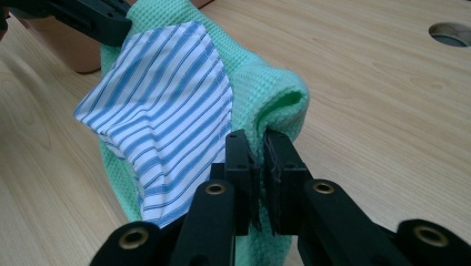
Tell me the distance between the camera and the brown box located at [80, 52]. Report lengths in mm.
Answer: 271
